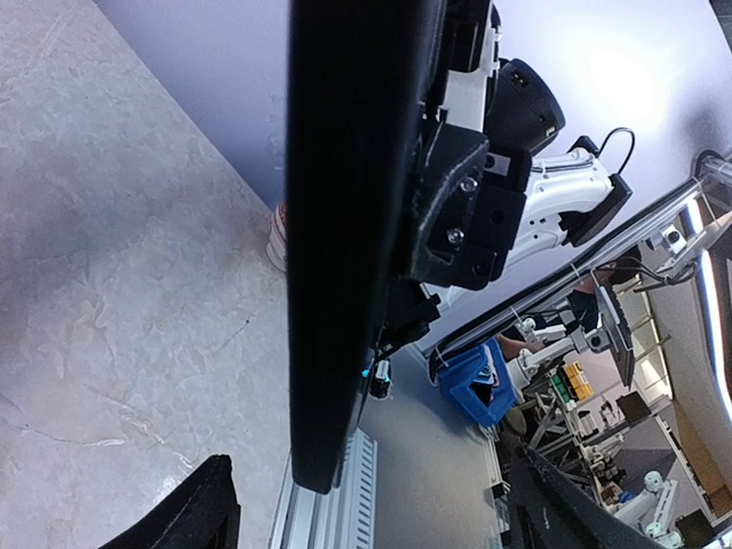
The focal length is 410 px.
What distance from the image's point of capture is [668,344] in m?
4.120

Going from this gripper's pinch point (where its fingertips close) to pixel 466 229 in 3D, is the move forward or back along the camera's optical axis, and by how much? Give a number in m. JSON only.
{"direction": "forward", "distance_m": 0.068}

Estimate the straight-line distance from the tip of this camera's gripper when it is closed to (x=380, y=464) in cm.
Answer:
41.3

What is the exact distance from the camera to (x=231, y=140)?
635 millimetres

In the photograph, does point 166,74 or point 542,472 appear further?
point 166,74

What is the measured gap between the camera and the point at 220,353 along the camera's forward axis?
356 mm

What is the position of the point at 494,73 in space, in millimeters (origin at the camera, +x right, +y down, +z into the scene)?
(57, -90, 160)

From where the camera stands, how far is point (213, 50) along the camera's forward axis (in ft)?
1.854

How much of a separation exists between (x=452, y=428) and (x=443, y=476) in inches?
6.20

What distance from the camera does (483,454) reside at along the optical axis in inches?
31.11

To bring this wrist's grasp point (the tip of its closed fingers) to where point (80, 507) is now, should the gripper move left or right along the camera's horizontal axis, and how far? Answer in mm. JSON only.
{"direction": "left", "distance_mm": 171}

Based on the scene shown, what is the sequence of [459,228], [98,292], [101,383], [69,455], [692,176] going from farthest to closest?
1. [692,176]
2. [98,292]
3. [101,383]
4. [69,455]
5. [459,228]

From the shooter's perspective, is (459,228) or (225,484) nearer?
(225,484)

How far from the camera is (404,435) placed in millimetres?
555

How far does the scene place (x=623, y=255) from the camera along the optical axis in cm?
69.4

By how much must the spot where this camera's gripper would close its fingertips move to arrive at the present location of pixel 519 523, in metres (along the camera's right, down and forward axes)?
(0.037, 0.012, -0.011)

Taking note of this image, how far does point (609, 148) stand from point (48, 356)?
0.801 metres

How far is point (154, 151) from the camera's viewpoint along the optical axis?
0.430 metres

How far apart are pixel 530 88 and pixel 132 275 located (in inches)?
13.39

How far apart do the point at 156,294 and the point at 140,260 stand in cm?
3.7

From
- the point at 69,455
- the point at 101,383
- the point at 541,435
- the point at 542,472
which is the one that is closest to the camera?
the point at 542,472

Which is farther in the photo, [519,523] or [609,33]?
[609,33]

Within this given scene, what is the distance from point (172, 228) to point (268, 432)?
0.757 feet

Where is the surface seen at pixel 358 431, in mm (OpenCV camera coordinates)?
(-11, 189, 465)

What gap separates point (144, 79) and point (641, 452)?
3.910m

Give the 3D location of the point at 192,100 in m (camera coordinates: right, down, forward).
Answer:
(-0.291, -0.292, 0.589)

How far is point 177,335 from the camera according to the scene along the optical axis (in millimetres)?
323
